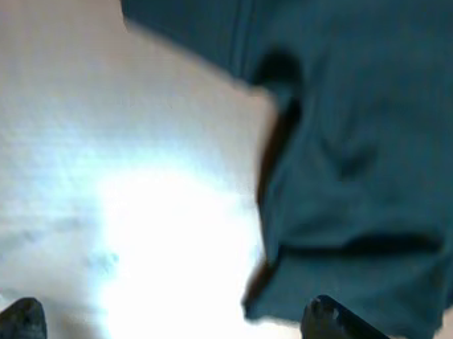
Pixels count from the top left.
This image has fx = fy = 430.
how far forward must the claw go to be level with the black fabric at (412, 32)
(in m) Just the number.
0.190
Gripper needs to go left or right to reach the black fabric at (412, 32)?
right
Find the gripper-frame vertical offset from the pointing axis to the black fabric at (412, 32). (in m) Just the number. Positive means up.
0.032
